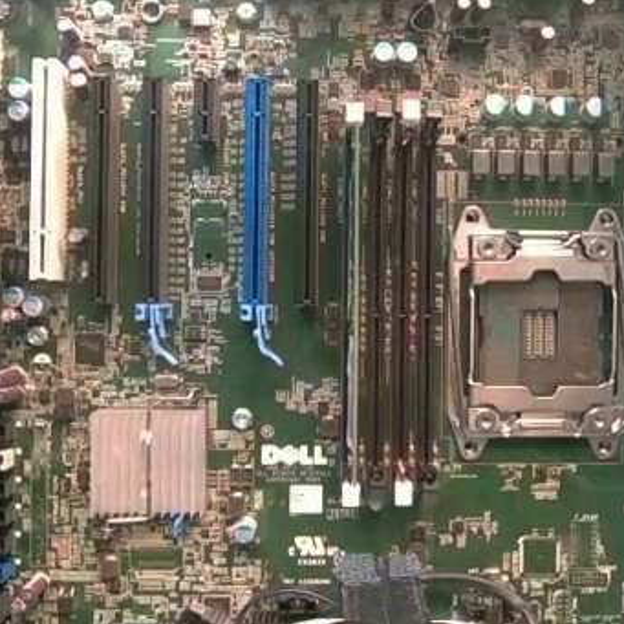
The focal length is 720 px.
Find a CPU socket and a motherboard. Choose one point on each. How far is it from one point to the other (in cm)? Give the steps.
CPU socket: pixel (537, 352), depth ≈ 29.6 cm
Motherboard: pixel (321, 238), depth ≈ 29.5 cm
Gap in the image plane ≈ 10.0 cm
Depth gap = 29.6 - 29.5 = 0.1 cm
Straight-line distance = √(gap in the image plane² + depth gap²) = √(10.0² + 0.1²) = 10.0 cm
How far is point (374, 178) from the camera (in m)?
0.293
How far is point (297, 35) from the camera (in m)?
0.295
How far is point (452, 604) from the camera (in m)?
0.294
